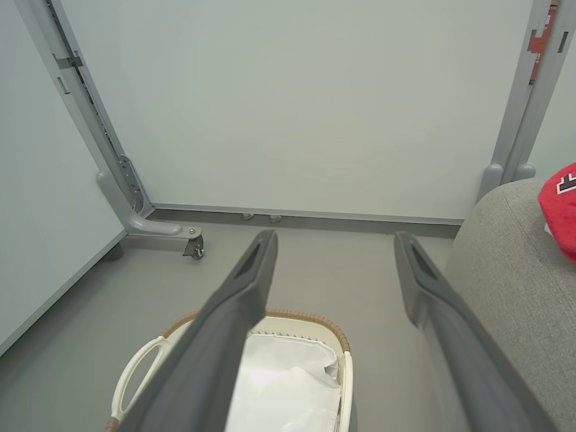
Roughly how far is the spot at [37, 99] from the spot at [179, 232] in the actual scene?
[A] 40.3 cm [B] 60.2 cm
A

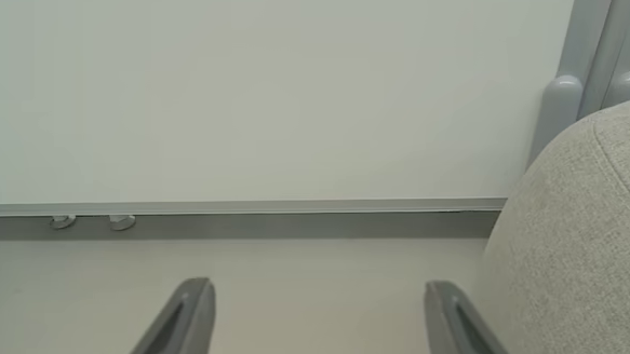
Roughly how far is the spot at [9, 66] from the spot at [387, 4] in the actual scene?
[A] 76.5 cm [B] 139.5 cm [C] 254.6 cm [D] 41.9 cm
D

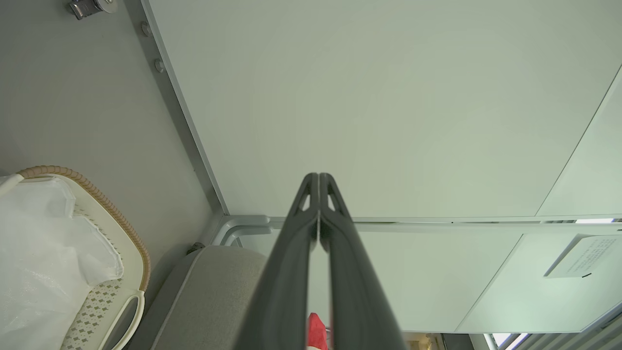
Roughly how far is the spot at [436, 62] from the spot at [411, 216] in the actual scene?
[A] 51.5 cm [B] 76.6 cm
A

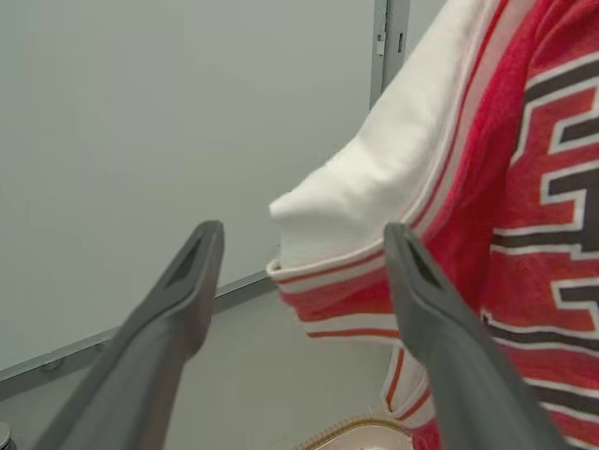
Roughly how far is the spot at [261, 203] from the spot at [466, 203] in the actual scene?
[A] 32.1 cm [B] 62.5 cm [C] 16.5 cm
B

